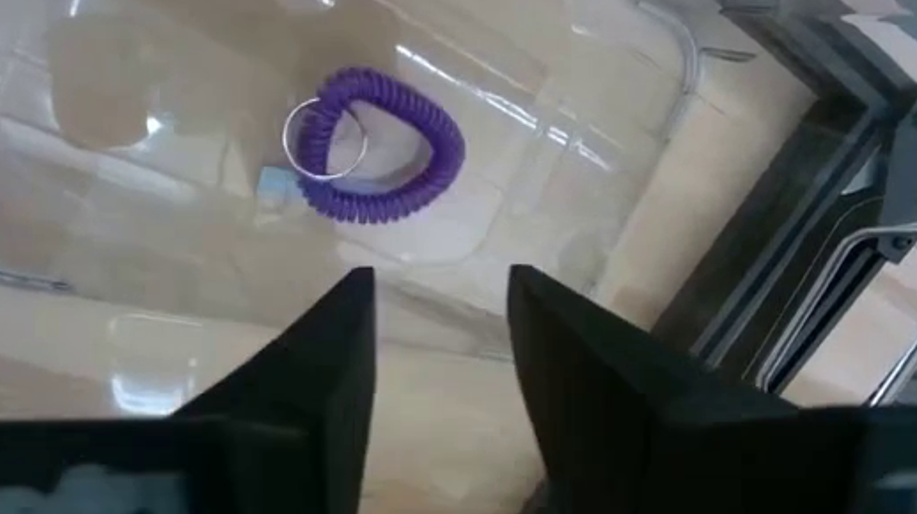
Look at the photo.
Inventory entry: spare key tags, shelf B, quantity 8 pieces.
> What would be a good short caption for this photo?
A gripper hovers over a coiled purple keychain lying in a clear plastic container.
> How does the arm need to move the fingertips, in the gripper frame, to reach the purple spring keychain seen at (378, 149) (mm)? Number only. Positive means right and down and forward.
(-17, -4, 87)
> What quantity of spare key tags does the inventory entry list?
8 pieces
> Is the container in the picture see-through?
Yes, the container is made of clear, see-through plastic.
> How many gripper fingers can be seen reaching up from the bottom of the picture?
Two dark gripper fingers can be seen.
